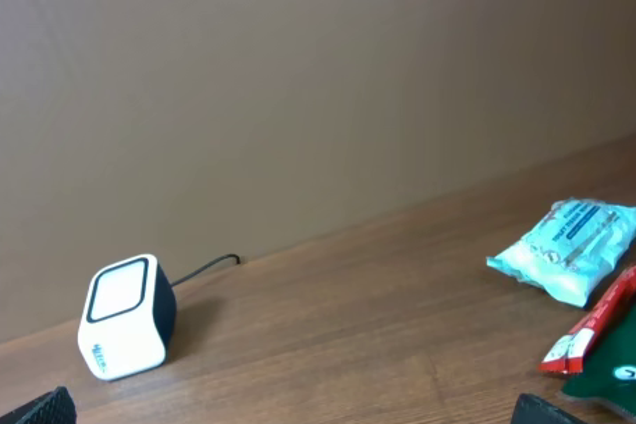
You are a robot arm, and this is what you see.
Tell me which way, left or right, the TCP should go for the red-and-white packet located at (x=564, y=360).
right
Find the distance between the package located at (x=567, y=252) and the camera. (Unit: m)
0.370 metres
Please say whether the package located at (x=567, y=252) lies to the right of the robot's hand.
yes
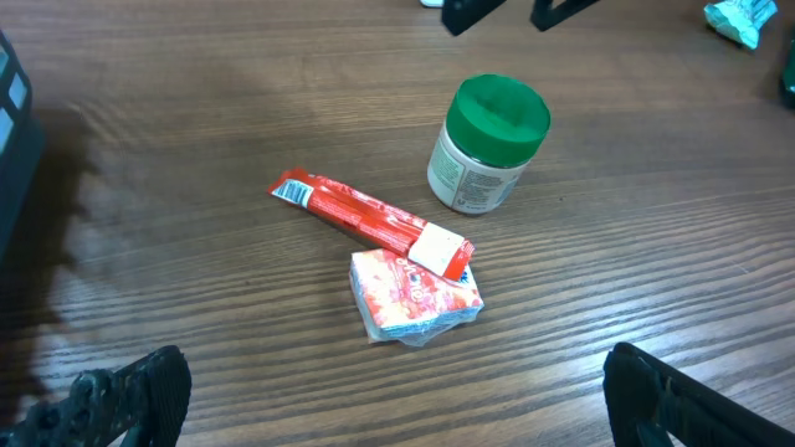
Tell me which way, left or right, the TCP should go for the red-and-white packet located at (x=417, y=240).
right
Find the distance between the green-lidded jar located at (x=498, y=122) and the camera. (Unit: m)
0.255 metres
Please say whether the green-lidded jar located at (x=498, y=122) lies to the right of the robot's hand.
yes
